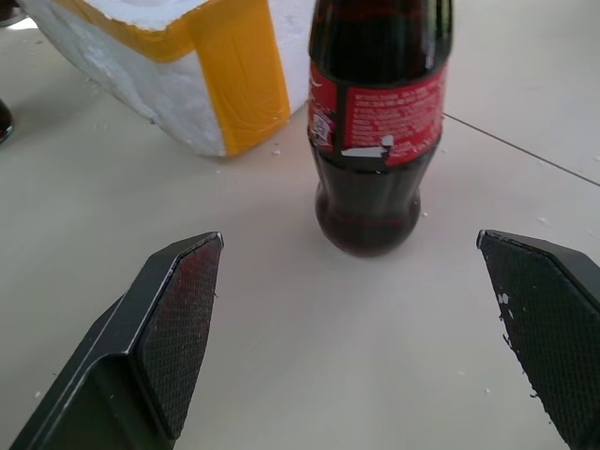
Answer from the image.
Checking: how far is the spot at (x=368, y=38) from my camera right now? That's 109 millimetres.
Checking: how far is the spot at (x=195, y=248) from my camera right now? That's 85 millimetres.
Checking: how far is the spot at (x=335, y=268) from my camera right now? That's 208 millimetres.
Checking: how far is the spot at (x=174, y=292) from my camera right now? That's 70 millimetres.
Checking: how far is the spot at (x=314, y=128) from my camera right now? That's 142 millimetres.
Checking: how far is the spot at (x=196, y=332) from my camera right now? That's 79 millimetres.
